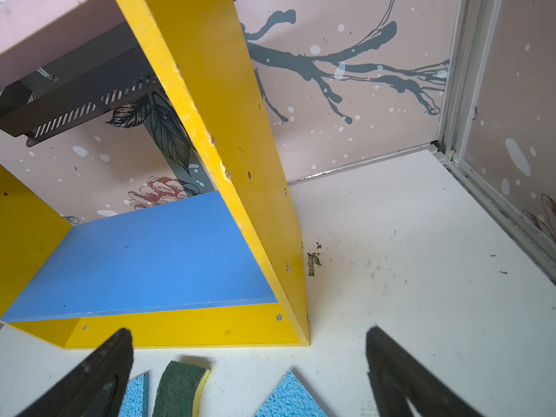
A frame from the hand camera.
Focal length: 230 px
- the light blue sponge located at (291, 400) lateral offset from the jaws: Right: 2.0 inches
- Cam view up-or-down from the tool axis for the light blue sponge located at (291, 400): Down
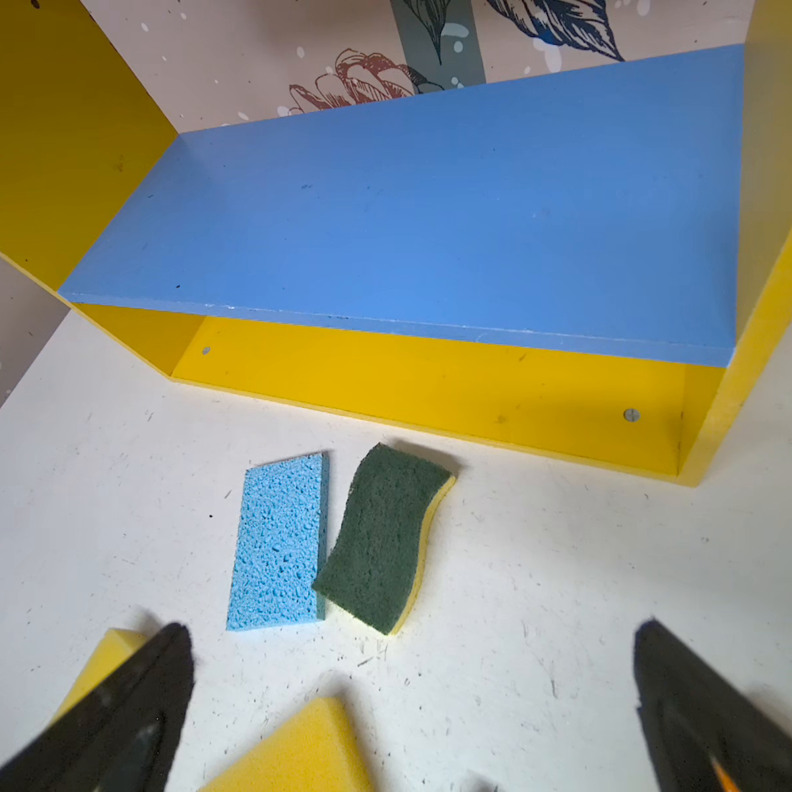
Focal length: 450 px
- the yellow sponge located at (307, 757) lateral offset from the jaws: Left: 2.5 inches
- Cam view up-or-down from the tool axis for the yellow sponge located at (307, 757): Down
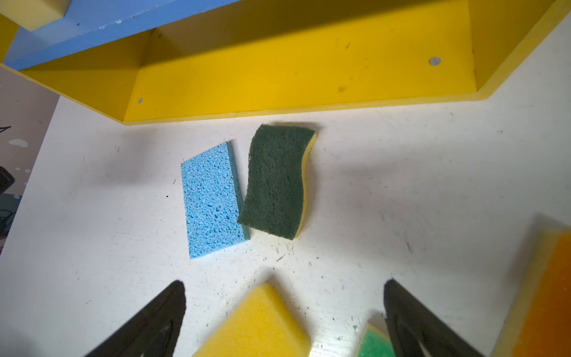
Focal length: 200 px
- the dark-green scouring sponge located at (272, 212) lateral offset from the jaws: Left: 0.5 inches
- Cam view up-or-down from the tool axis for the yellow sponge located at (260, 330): Down
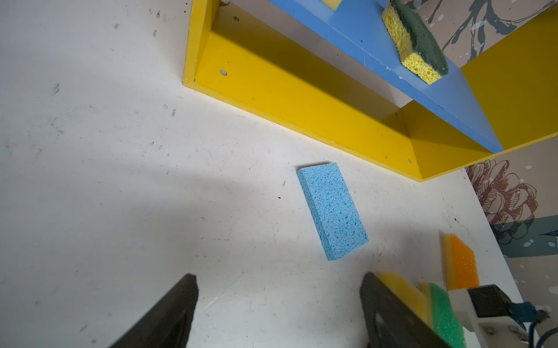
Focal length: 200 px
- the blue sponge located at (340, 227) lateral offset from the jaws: Right: 3.4 inches
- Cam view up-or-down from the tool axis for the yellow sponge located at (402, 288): Down
